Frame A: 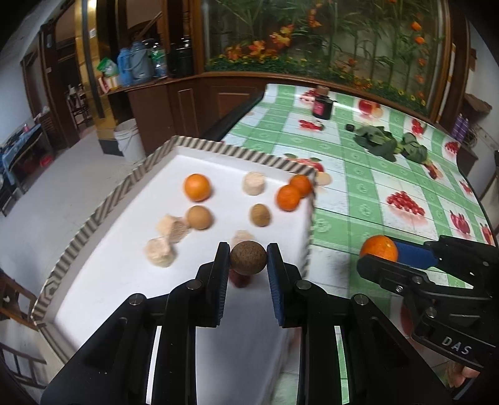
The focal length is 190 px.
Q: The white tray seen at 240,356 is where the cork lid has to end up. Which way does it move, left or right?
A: left
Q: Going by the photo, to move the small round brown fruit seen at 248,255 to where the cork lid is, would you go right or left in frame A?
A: right
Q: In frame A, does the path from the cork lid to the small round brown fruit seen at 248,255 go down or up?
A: down
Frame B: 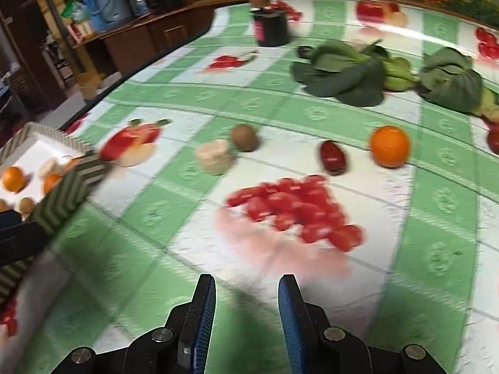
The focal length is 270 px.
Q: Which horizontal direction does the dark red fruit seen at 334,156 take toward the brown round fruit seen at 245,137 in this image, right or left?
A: left
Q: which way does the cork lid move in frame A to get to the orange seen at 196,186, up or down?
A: down
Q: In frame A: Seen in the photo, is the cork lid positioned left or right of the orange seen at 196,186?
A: right
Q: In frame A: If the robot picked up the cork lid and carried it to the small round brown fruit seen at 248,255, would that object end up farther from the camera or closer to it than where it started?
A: closer
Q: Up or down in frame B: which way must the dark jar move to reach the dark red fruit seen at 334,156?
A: down
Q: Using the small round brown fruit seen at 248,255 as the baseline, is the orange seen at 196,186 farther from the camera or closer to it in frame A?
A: farther
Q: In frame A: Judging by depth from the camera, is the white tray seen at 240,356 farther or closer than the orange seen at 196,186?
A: closer
